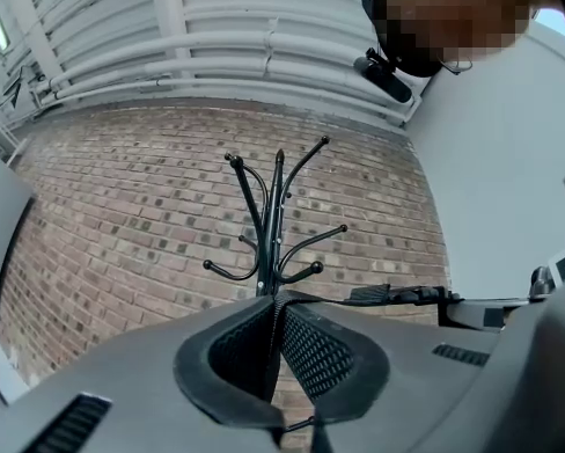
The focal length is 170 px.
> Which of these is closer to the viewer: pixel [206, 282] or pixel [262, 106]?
pixel [206, 282]
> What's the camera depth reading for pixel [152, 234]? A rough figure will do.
~611 mm
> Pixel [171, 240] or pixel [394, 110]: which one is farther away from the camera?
pixel [394, 110]
